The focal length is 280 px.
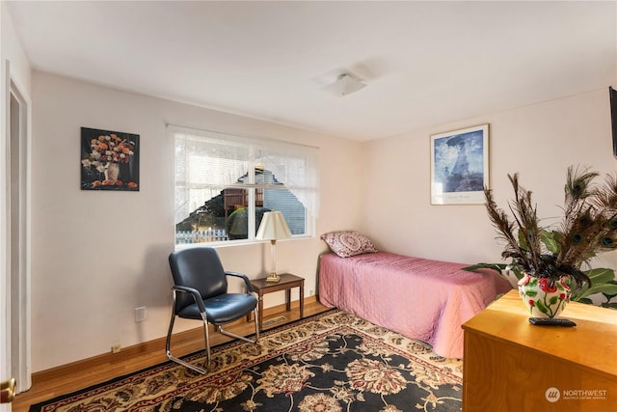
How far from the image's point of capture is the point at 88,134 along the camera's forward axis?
2271 mm

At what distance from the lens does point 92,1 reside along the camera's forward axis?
139cm

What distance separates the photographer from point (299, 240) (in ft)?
12.0

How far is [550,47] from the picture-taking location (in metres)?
1.79

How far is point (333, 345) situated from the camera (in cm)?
261

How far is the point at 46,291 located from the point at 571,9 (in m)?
3.77

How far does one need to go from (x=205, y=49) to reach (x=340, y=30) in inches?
34.5

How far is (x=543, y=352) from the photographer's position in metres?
0.95

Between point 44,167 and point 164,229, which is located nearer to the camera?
point 44,167

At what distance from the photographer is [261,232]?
3113 mm

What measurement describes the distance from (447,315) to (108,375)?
280 cm

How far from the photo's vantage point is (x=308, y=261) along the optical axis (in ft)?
12.3

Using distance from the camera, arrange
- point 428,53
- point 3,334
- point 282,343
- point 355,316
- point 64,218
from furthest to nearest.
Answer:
point 355,316 → point 282,343 → point 64,218 → point 428,53 → point 3,334

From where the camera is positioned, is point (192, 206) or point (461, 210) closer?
point (192, 206)

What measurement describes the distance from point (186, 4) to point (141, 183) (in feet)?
5.40

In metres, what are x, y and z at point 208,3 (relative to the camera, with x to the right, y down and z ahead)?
(-0.50, -1.02, 1.41)

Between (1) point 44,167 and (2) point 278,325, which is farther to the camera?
(2) point 278,325

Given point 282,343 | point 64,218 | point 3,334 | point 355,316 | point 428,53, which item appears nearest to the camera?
point 3,334

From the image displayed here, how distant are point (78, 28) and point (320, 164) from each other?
8.99 feet

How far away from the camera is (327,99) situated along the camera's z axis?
8.79 ft

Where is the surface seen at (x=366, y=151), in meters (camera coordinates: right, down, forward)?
(0.91, -0.85, 4.39)

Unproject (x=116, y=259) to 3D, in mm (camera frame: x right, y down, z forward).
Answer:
(-1650, 455, 2404)

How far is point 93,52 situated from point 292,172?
7.14 ft
